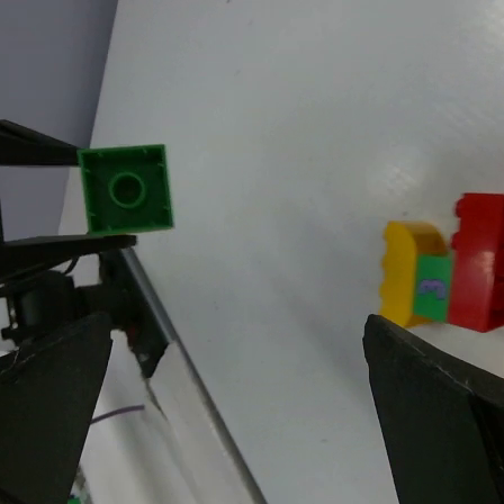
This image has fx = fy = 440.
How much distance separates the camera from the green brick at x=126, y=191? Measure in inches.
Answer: 6.5
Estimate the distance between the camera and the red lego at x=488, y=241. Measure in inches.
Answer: 7.7
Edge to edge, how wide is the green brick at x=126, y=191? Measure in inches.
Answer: 1.2
